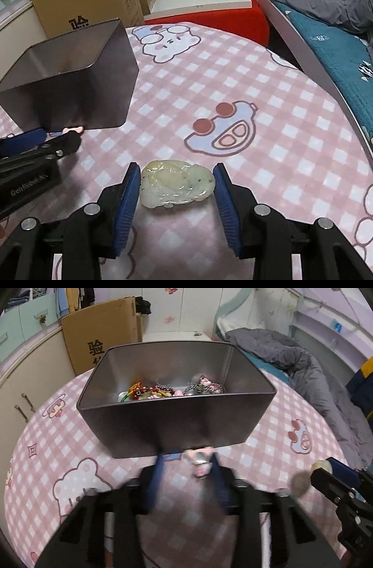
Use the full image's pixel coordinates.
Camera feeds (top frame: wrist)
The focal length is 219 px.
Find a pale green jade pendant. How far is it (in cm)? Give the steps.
Pixel: (176, 183)
Opposite edges: (177, 159), (177, 205)
Size in the image = 205 - 159 = 46 px
Actual size ~ 2.6 cm
Depth = focal length * actual size / size in the image = 219 * 2.6 / 46 = 12.4 cm
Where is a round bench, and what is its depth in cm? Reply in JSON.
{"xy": [282, 110], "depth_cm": 17.5}
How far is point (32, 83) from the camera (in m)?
0.160
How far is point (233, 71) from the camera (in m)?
0.220
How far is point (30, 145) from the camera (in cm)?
18.3
